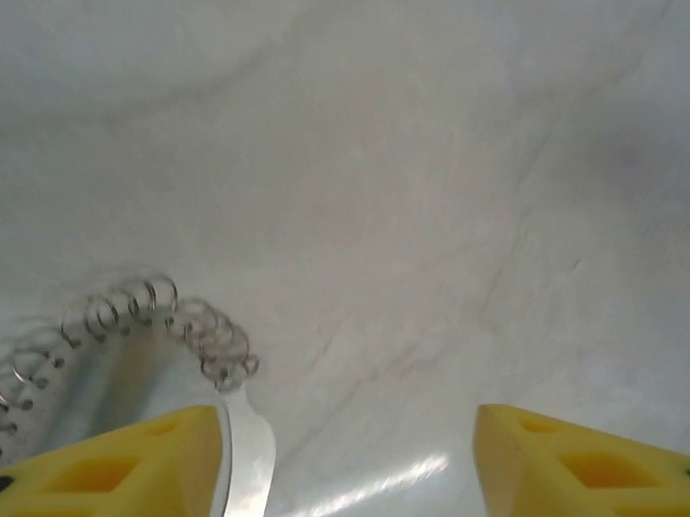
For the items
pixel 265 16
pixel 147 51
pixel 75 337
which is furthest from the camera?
pixel 265 16

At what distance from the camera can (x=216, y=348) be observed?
21.3 cm

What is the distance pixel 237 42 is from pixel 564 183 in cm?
24.2

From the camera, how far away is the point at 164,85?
0.221 m

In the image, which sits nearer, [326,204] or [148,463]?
[148,463]

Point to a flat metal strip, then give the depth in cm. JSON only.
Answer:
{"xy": [248, 468], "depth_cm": 21.1}

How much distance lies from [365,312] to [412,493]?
0.102m

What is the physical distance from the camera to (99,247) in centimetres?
20.0

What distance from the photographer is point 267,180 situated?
23.5 cm

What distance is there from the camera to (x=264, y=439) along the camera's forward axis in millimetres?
216

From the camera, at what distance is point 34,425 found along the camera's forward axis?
18.1 cm

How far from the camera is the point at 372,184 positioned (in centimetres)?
25.9

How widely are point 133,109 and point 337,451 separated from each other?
0.199 m

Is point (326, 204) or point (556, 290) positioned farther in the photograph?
point (556, 290)

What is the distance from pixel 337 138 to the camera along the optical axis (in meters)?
0.254

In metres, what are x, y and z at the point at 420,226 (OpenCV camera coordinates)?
(0.046, -0.019, 0.268)

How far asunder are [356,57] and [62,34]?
0.501 feet

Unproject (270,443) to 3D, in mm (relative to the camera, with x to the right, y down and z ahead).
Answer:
(-37, 91, 216)
